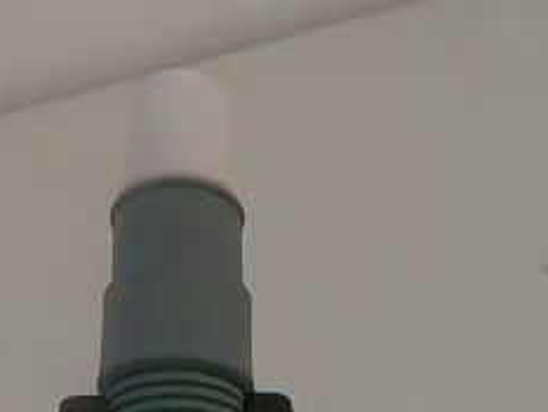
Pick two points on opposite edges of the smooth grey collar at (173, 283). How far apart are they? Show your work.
Real size ≈ 2.5 cm
Opposite edges: (109, 283), (243, 283)
Size in pixels = 243 − 109 = 134 px
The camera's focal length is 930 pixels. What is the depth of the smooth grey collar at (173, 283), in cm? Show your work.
Depth = focal length × real size / size in pixels = 930 × 2.5 / 134 = 17.4 cm
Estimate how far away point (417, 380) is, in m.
0.275
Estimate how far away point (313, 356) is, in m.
0.277
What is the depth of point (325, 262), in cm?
30.5
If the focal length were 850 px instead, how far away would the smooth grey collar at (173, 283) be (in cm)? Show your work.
Depth = focal length × real size / size in pixels = 850 × 2.5 / 134 = 15.9 cm
